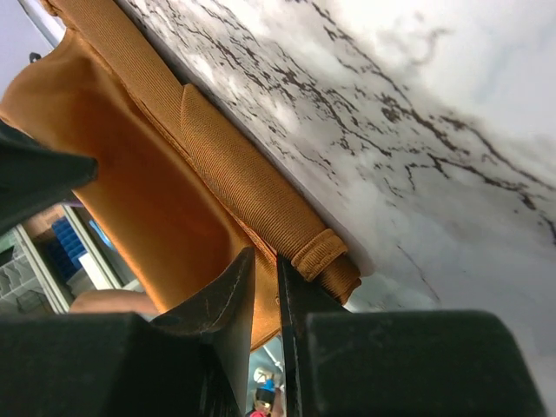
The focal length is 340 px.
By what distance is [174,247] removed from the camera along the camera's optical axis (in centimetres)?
17.2

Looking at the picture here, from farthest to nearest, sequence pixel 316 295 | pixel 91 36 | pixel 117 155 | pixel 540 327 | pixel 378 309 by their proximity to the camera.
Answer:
pixel 117 155
pixel 91 36
pixel 378 309
pixel 316 295
pixel 540 327

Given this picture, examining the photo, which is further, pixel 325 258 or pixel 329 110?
pixel 325 258

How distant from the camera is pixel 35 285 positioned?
2.119 meters

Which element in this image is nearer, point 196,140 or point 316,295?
point 316,295

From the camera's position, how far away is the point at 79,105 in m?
0.186

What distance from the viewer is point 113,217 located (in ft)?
0.575

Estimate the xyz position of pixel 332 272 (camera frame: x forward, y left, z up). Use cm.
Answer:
(10.3, -1.6, -1.9)

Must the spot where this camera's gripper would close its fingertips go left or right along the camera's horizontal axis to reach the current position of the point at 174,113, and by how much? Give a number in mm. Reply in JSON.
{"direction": "left", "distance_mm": 35}

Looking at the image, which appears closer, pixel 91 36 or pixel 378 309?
pixel 378 309

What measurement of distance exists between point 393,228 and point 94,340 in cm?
6.3

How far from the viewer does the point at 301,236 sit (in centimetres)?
10.5

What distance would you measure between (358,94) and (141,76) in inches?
4.23

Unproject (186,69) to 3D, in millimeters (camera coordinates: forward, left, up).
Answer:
(123, 34, 51)

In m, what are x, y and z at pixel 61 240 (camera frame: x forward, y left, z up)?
(2.228, 1.446, -0.198)

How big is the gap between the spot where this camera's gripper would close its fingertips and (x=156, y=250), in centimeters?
6.2

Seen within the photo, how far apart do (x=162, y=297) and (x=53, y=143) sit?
0.107 meters

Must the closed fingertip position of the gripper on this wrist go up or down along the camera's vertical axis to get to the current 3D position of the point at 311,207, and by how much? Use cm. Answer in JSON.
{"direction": "up", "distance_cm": 2.1}

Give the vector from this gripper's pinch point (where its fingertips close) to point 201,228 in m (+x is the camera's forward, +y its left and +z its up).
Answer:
(0.021, 0.033, 0.011)

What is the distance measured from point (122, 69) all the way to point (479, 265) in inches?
5.76

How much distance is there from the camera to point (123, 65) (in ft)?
0.457

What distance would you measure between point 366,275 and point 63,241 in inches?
101.55

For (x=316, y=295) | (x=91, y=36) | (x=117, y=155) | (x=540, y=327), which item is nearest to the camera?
(x=540, y=327)

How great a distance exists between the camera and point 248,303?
113mm

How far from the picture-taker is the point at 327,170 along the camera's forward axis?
3.39 inches

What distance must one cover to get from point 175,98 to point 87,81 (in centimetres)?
9.5

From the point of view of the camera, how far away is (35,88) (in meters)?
0.190
